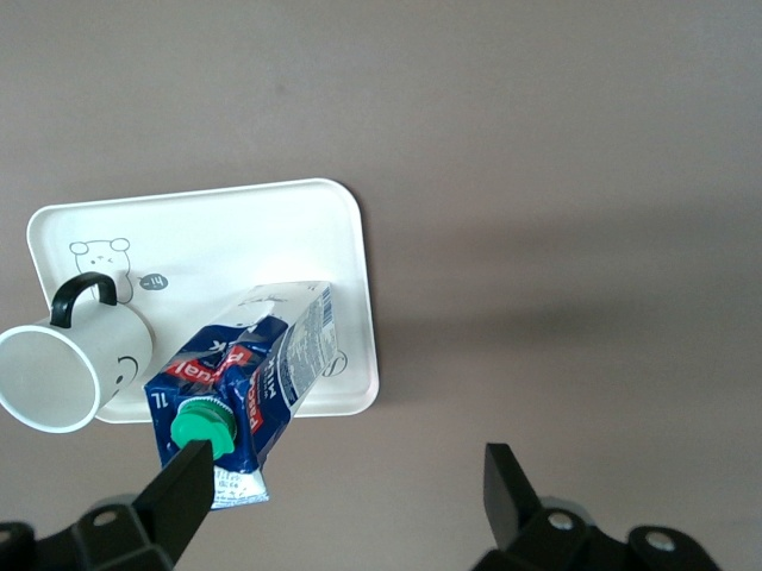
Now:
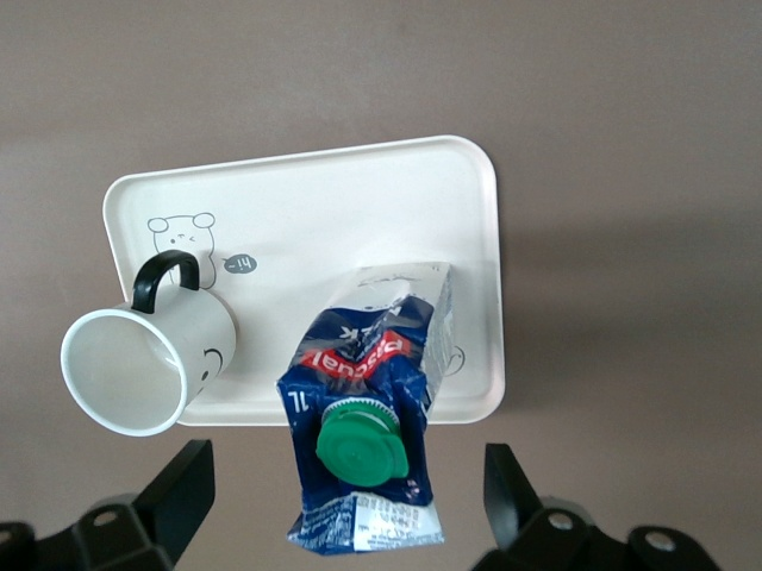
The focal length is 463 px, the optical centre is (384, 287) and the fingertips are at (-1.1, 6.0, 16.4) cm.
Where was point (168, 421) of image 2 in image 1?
[85, 419]
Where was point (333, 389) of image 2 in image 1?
[186, 390]
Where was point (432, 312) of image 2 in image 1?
[287, 328]
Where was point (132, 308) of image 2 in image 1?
[51, 324]
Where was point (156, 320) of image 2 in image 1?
[72, 334]
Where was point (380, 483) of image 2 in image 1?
[217, 458]
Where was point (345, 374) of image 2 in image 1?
[202, 379]
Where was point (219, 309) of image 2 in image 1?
[135, 322]
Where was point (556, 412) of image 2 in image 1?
[426, 404]
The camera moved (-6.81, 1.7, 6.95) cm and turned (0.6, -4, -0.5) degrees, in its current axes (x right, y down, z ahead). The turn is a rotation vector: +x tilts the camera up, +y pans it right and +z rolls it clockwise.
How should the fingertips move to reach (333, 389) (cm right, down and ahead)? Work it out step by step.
Same point in image 1: (186, 390)
Lens distortion: small
Corrected for the turn = (186, 390) rotated by (-0.6, 4, 0.5) degrees = (222, 391)
Disparity in x = 222 - 333 = -111 px
Pixels from centre = 222 - 384 = -162 px
Depth = (focal length · move right - pixels from centre · move ahead) / disparity = (463 · (-6.81) - (-162) · 6.95) / (-111) = (-3153.03 - (-1125.9)) / (-111) = -2027.13 / (-111) = 18.3 cm
Right of the camera = (x - centre x) · depth / focal length = (333 - 384) · 18.3 / 463 = -2.0 cm
Down from the camera = (y - centre y) · depth / focal length = (389 - 287) · 18.3 / 463 = 4.0 cm
From the fingertips = (right, down, depth) - fingertips = (-2.0, 4.0, 18.3) - (-1.1, 6.0, 16.4) = (-0.9, -2.0, 1.9) cm
Is that point where the fingertips would close? no
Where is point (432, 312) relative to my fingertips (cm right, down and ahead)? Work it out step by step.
Same point in image 1: (287, 328)
Lens distortion: small
Corrected for the turn = (287, 328) rotated by (-0.6, 4, 0.5) degrees = (320, 332)
Disparity in x = 320 - 432 = -112 px
Pixels from centre = 320 - 384 = -64 px
Depth = (focal length · move right - pixels from centre · move ahead) / disparity = (463 · (-6.81) - (-64) · 6.95) / (-112) = (-3153.03 - (-444.8)) / (-112) = -2708.23 / (-112) = 24.2 cm
Right of the camera = (x - centre x) · depth / focal length = (432 - 384) · 24.2 / 463 = 2.5 cm
Down from the camera = (y - centre y) · depth / focal length = (312 - 287) · 24.2 / 463 = 1.3 cm
From the fingertips = (right, down, depth) - fingertips = (2.5, 1.3, 24.2) - (-1.1, 6.0, 16.4) = (3.6, -4.7, 7.8) cm
Is that point where the fingertips would close? no
